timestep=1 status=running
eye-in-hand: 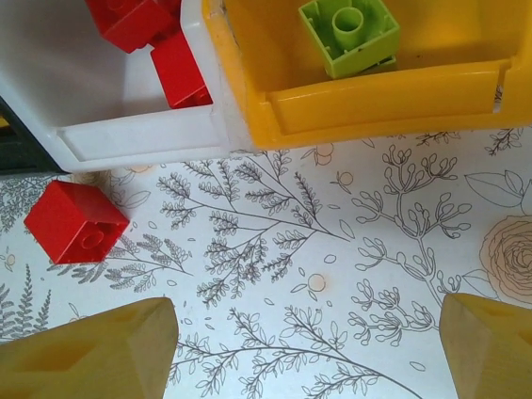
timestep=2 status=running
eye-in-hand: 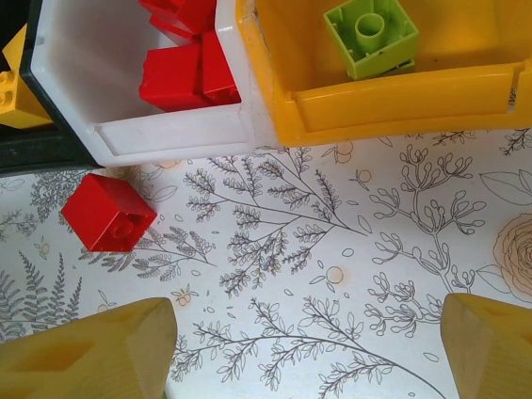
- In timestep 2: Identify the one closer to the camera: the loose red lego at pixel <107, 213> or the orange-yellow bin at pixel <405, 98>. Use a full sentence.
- When the loose red lego at pixel <107, 213> and the orange-yellow bin at pixel <405, 98> are compared by distance to the camera, the closer is the orange-yellow bin.
